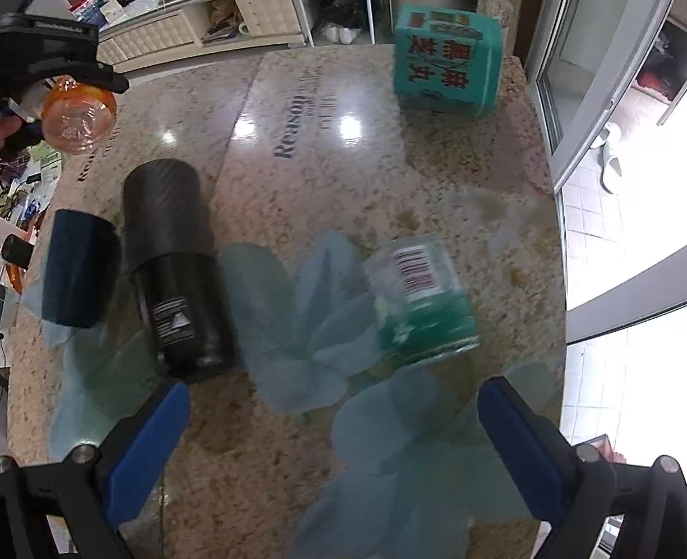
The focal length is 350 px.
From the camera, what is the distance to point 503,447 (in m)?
0.089

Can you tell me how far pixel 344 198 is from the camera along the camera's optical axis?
293 millimetres

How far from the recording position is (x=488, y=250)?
263 mm

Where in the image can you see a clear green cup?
(423, 305)

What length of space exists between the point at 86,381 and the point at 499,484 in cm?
40.3

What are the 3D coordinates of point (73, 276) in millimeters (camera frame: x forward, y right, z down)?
(260, -262, -3)

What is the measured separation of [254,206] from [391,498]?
10.71 inches

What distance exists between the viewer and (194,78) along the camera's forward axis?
0.385 meters

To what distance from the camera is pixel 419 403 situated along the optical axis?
238 mm

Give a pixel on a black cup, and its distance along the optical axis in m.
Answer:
[179,263], 0.224 m

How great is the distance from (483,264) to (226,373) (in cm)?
22.6

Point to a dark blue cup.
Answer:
[78,271]

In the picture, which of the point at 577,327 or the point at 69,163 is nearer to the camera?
the point at 69,163

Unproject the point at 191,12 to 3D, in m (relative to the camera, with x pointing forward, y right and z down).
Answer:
(1.253, -0.779, -1.390)

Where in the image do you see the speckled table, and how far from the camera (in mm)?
[333, 179], 301 mm

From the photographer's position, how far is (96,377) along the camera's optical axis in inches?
11.01

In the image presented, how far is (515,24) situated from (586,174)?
0.651 m

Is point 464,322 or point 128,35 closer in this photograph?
point 464,322

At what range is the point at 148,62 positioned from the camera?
1.537m

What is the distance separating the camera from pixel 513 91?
30.7 centimetres

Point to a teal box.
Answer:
(448, 61)

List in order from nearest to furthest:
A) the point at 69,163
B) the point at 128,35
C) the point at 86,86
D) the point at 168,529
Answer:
the point at 86,86, the point at 168,529, the point at 69,163, the point at 128,35
